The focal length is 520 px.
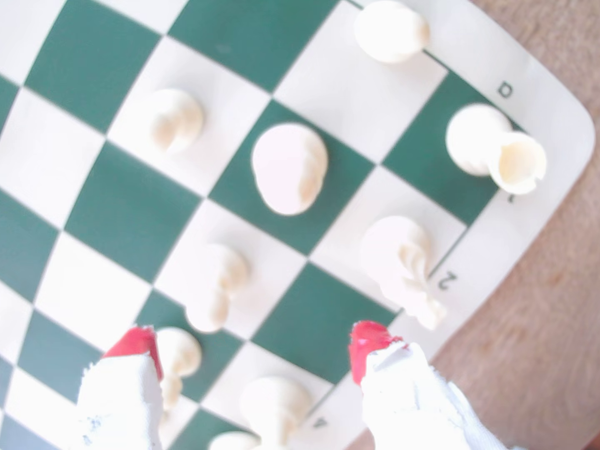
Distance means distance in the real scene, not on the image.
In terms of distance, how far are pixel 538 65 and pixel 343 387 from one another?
5.17 inches

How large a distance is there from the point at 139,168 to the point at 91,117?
0.076 feet

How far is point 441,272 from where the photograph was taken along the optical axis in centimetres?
16.3

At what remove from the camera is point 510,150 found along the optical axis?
0.121 metres

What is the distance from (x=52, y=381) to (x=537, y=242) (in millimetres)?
195

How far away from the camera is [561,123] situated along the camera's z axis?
0.473 feet

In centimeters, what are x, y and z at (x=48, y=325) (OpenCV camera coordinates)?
(-9.6, 3.8, 17.1)

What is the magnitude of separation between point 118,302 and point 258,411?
62 mm

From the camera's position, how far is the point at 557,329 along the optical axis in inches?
6.84

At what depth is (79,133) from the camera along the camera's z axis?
0.479ft

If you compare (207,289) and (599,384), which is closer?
(207,289)

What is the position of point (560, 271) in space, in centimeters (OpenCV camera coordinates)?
(9.4, 1.6, 16.5)

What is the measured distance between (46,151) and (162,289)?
0.202ft

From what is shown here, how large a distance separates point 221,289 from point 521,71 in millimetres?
111

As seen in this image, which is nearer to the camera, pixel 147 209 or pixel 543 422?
pixel 147 209

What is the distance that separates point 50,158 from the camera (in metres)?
0.149

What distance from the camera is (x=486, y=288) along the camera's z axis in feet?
0.540

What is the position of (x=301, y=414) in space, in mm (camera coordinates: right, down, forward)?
(0, 67, 173)

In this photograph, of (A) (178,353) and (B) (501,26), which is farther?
(A) (178,353)

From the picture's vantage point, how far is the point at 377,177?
0.152 m

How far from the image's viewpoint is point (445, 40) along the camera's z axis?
5.38 inches
